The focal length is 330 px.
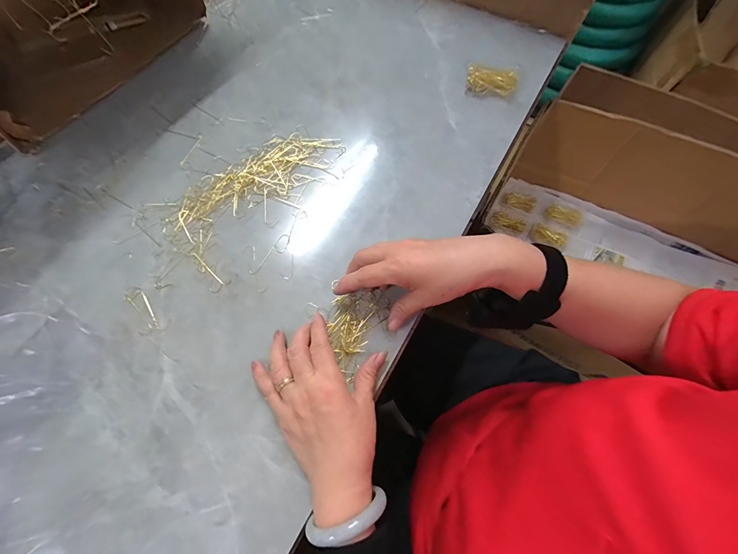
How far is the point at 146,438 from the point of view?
31.1 cm

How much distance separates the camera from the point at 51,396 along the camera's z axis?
0.324 meters

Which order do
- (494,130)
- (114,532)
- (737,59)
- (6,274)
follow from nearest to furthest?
1. (114,532)
2. (6,274)
3. (494,130)
4. (737,59)

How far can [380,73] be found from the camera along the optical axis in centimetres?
52.0

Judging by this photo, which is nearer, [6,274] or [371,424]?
[371,424]

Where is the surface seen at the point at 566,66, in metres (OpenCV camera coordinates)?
(0.826, -0.878, 1.390)

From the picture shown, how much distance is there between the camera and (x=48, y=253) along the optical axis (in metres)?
0.387

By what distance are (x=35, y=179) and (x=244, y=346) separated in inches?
14.59

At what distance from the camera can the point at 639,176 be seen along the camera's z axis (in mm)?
656

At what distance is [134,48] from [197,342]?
524mm

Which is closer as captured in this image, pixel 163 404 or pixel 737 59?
pixel 163 404

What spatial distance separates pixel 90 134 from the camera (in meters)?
0.465

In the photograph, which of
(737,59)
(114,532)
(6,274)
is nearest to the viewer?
(114,532)

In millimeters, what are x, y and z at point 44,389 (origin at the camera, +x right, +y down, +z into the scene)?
(-317, 110, 325)

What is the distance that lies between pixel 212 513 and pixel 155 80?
1.928 feet

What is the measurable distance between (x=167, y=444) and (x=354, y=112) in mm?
468

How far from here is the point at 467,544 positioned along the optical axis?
0.242 meters

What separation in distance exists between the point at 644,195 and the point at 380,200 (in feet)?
2.018

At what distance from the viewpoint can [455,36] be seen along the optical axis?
56.8cm

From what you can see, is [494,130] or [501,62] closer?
[494,130]

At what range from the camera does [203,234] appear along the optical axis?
1.305ft

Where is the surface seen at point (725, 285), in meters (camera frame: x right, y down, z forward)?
(0.765, 0.018, 0.712)

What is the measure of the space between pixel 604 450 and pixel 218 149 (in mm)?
513
